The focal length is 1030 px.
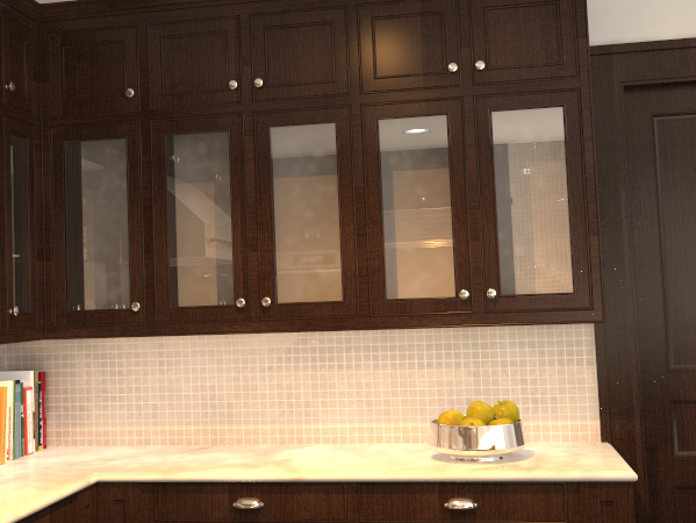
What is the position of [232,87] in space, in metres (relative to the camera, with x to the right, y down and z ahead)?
(-0.41, -0.62, 3.63)

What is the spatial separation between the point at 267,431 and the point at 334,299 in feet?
2.15

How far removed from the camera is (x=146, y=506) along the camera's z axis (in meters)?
3.33

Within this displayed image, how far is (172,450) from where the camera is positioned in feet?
12.5

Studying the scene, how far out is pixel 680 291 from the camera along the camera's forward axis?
3823mm

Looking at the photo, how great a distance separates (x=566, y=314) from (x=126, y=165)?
5.37ft

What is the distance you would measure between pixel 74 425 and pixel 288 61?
1654 mm

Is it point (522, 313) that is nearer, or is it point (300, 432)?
point (522, 313)

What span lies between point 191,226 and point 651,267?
5.50 ft

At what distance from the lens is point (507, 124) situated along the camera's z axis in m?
3.53

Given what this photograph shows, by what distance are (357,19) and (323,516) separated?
169cm

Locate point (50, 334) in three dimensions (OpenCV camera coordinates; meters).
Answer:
(-1.09, 0.27, 3.71)

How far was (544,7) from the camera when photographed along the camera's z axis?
3.53m

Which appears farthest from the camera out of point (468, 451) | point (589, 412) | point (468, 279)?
point (589, 412)

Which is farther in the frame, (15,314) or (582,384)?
(582,384)

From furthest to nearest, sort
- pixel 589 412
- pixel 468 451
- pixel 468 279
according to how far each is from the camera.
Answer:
pixel 589 412, pixel 468 279, pixel 468 451

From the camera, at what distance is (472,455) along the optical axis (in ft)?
10.9

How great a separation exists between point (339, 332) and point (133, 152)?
1.02 metres

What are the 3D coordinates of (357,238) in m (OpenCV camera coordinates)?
(0.03, -0.08, 3.58)

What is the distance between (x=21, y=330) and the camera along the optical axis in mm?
3527

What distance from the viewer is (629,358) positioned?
3740 mm

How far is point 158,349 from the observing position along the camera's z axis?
3.96 m
